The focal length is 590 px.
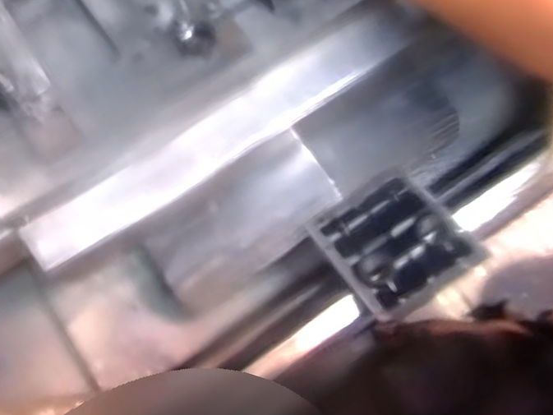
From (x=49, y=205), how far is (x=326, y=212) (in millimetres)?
442

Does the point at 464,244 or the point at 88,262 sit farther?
the point at 88,262

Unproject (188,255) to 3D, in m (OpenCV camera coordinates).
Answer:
(-0.160, 0.086, 1.108)

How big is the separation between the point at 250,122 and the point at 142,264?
42.0cm

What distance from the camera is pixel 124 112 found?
87.3 cm

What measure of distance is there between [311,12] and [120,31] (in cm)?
29.2

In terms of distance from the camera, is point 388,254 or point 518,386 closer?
point 518,386

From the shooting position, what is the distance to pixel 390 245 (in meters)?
0.936

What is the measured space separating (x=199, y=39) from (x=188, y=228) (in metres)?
0.377

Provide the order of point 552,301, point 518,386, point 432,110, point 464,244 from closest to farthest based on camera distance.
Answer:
point 518,386
point 464,244
point 432,110
point 552,301

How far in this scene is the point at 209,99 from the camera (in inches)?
35.14

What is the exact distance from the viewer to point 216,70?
0.861 m

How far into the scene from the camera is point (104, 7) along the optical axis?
849mm

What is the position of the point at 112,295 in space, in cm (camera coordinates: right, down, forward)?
(-31.0, 16.4, 115.6)

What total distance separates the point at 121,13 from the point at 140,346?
0.644 meters

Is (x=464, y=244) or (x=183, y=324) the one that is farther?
(x=183, y=324)

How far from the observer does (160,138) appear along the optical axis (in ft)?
2.918

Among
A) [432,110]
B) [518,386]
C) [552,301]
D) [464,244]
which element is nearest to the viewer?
[518,386]

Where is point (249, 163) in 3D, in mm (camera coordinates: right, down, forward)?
(-46, -77, 1026)

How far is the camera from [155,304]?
1.239 metres

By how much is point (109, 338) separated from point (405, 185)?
62.3 centimetres

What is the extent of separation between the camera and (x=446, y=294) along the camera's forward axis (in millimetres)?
1353

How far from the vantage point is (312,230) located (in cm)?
99.8
